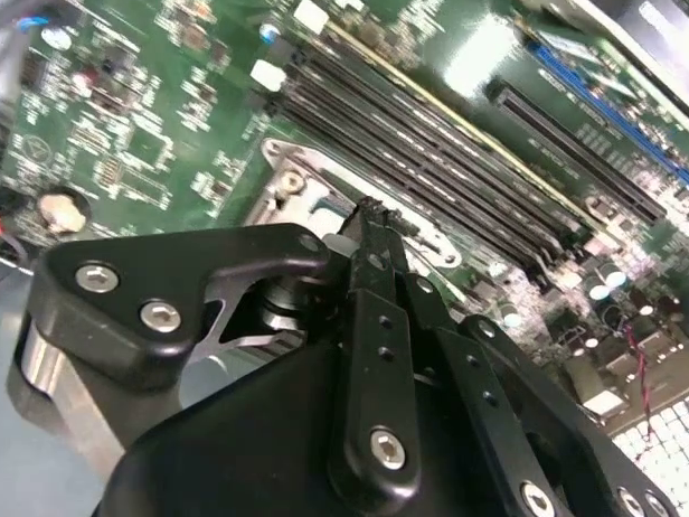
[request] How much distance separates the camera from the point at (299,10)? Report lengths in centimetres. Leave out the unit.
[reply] 13.6
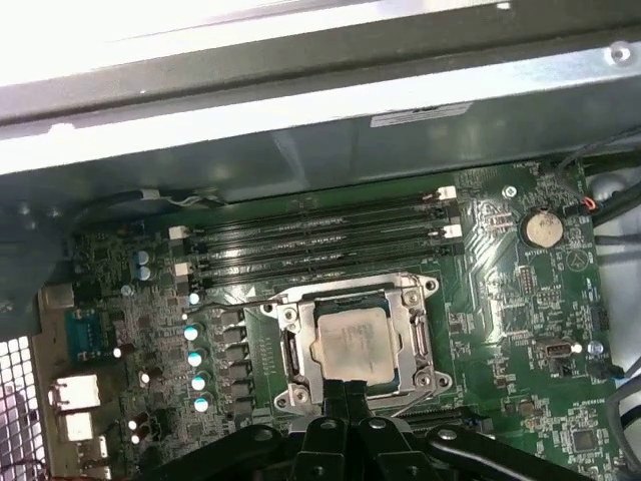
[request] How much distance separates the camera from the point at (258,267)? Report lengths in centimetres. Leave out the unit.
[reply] 23.0
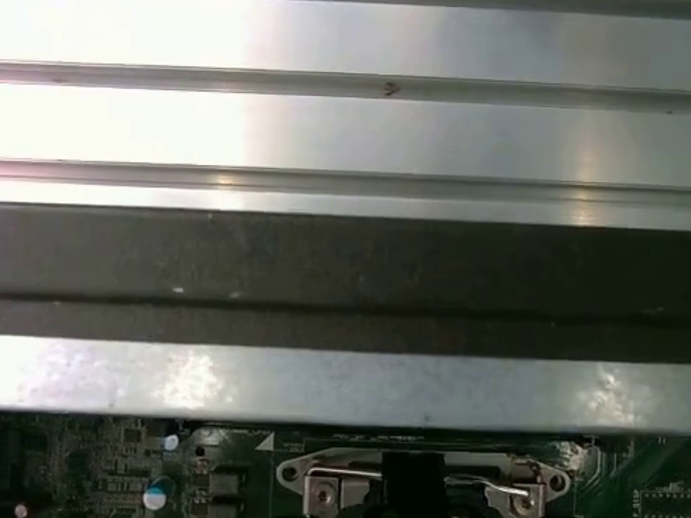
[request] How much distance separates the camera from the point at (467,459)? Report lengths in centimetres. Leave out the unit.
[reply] 19.3
